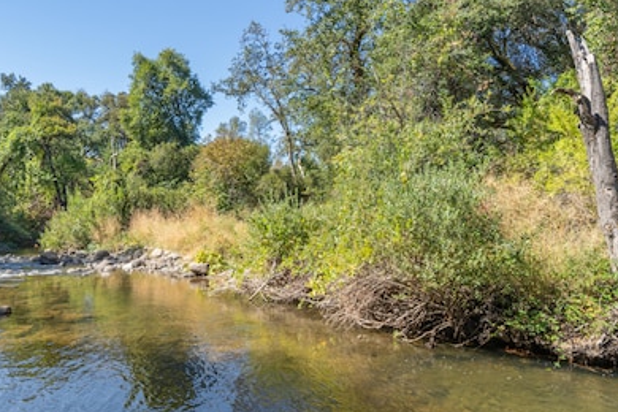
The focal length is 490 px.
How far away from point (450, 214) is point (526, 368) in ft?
7.52

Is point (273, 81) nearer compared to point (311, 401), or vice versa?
point (311, 401)

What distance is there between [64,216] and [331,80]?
14489mm

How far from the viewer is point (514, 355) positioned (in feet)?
23.7

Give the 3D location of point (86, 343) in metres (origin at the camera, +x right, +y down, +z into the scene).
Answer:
(-3.69, 2.27, 7.49)

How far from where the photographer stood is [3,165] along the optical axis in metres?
27.8

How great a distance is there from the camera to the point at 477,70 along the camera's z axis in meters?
15.2

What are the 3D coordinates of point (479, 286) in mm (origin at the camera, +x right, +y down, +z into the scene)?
(2407, 1177, 7484)

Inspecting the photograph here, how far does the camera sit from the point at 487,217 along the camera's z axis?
7.95 meters

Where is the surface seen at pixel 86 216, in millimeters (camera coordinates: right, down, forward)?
(-10831, 487, 22216)

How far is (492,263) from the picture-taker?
24.0 feet

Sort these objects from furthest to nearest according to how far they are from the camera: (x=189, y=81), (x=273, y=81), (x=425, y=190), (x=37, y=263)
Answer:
(x=189, y=81) → (x=273, y=81) → (x=37, y=263) → (x=425, y=190)

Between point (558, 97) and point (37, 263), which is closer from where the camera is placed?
point (558, 97)

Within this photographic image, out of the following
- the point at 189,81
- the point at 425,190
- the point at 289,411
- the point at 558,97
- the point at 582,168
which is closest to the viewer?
the point at 289,411

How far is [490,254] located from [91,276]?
40.2ft

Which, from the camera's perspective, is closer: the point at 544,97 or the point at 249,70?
the point at 544,97

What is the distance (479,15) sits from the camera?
1437cm

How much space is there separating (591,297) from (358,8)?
46.3 ft

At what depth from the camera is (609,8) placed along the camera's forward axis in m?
14.2

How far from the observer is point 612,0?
564 inches

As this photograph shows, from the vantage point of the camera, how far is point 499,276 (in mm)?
7316

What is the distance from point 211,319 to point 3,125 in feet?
92.3

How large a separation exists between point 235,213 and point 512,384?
40.3ft
